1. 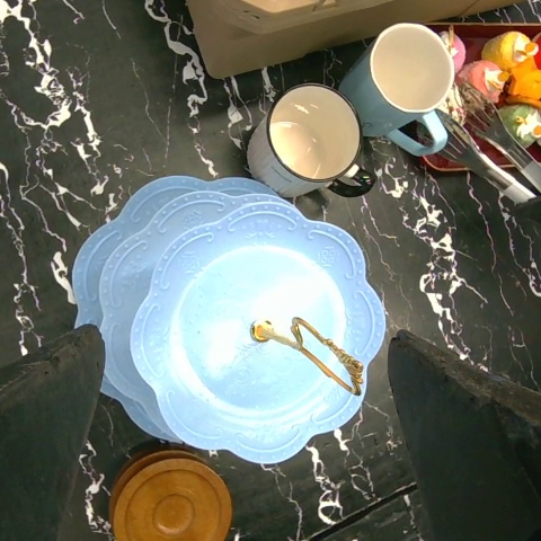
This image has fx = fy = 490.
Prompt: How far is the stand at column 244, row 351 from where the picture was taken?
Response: 29.9 cm

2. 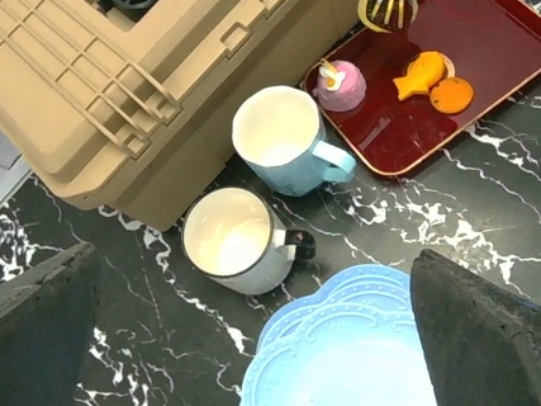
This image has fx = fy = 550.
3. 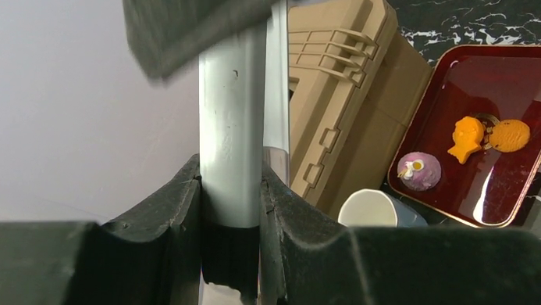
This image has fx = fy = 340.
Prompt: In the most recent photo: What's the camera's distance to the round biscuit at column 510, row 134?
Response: 41.3 cm

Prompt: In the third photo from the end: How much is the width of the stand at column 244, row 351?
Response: 15.8 cm

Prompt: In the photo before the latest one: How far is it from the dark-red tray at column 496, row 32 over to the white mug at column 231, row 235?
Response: 36.5 cm

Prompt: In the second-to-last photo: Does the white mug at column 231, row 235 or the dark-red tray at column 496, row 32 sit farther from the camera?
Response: The dark-red tray

